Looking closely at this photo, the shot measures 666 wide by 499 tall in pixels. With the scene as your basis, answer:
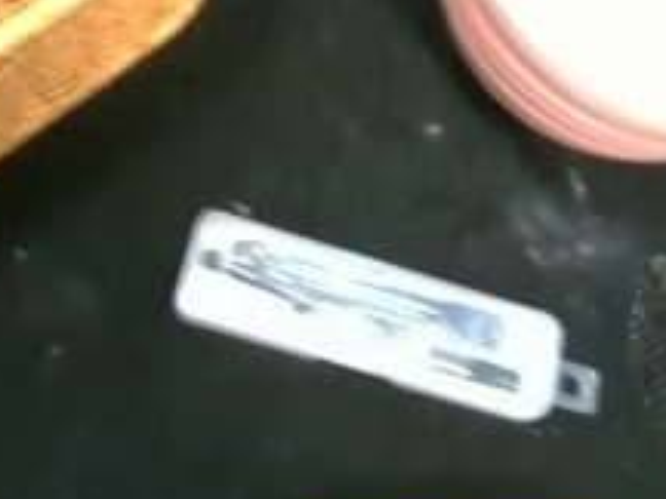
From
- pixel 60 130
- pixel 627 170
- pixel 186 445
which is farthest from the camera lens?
pixel 627 170

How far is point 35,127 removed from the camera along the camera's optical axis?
0.322 metres

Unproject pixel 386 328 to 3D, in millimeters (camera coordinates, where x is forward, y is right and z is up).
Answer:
(326, 16, -26)

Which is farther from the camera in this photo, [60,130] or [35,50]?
[60,130]

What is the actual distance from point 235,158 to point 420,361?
0.303 feet

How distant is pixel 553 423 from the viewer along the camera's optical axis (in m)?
0.343

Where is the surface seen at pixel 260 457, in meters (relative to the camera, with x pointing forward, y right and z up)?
(0.309, -0.023, -0.066)

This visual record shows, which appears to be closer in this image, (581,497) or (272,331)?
(272,331)

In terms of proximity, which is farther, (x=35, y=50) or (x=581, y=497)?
(x=581, y=497)

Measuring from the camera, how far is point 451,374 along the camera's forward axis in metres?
0.326

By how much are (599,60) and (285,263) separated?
0.366ft

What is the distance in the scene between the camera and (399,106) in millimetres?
368

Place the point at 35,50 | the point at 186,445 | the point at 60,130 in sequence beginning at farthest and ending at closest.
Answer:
the point at 60,130 → the point at 186,445 → the point at 35,50

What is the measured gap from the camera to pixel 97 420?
29.8 cm

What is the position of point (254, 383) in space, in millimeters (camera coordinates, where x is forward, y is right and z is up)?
(317, -26, -43)

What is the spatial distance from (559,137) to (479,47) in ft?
0.134

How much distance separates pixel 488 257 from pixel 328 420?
8.4 centimetres

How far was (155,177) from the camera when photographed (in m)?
0.332

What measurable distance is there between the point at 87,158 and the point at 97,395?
0.264 ft

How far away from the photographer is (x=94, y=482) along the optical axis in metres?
0.291

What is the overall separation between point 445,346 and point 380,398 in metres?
0.027

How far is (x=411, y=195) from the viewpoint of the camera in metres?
0.357

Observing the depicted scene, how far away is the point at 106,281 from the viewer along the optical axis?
0.314 m
